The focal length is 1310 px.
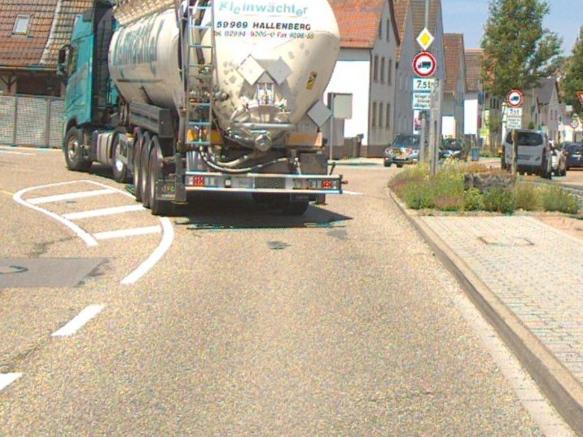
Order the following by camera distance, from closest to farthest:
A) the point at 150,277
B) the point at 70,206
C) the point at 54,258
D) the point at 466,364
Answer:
the point at 466,364
the point at 150,277
the point at 54,258
the point at 70,206

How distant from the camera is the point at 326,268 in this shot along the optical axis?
46.1 ft

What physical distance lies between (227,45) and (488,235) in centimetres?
449

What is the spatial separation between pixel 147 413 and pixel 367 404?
3.91ft

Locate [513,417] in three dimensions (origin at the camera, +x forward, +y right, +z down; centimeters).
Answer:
(690, 116, 99)

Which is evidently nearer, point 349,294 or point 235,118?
point 349,294

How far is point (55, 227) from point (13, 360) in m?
10.4

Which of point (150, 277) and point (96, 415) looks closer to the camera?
point (96, 415)

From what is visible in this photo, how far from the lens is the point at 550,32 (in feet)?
165

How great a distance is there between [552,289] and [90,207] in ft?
41.8

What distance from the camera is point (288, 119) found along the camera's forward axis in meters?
18.6

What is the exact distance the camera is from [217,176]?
60.0 feet

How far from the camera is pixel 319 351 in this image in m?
9.09

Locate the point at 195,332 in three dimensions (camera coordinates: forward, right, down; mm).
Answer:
(9928, -710, 803)

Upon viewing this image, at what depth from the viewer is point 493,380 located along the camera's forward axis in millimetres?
7996

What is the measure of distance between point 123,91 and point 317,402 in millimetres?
22254

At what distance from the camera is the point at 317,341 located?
9.39 metres

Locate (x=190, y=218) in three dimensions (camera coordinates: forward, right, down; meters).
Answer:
(20.75, -1.57, -0.01)

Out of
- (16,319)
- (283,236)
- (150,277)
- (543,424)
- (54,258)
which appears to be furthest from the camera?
(283,236)

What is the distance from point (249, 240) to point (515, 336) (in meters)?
8.40

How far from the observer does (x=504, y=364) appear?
847 cm

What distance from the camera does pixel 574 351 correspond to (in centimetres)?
823

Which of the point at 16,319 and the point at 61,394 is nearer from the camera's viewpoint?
the point at 61,394
